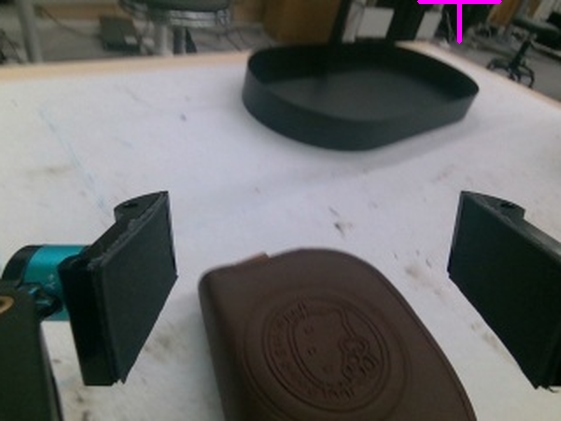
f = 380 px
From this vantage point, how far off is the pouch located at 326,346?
14.3 cm.
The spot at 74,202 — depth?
21.2 cm.
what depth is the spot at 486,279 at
8.9 cm.
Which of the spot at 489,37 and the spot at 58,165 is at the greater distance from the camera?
The spot at 489,37.
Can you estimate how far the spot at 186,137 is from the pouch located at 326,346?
19.7 cm.
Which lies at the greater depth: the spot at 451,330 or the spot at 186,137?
The spot at 186,137.
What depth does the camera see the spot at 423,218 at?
26.8 cm.
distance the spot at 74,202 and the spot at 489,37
433.9 cm.
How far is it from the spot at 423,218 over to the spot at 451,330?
9.2 cm.
